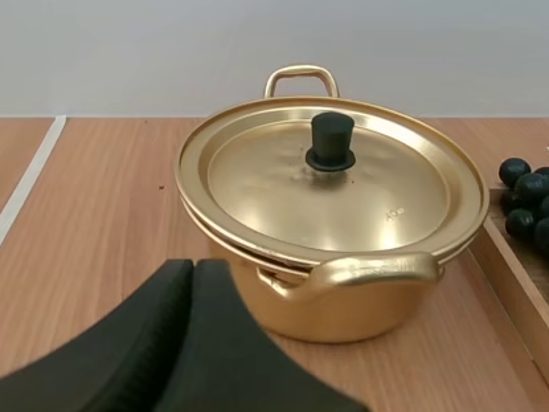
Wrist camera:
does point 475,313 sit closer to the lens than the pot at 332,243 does no
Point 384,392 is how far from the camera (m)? 0.261 m
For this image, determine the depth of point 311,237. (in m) 0.241 m
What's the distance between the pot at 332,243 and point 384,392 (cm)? 8.2 cm
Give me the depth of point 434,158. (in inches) 12.1 in
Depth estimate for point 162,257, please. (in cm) 32.9 cm
